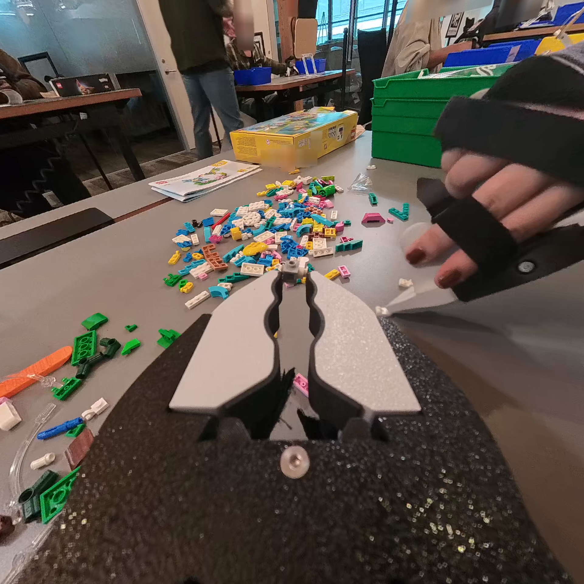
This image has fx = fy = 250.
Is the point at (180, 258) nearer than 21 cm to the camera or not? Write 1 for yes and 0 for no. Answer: 0
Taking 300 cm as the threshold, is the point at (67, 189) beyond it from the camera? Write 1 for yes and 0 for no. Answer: 0
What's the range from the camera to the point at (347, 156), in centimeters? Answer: Around 55.9 cm
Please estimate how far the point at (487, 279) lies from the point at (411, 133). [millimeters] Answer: Around 429 mm
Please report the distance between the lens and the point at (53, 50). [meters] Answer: Around 2.431 m
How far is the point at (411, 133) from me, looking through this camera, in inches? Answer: Around 17.6 in
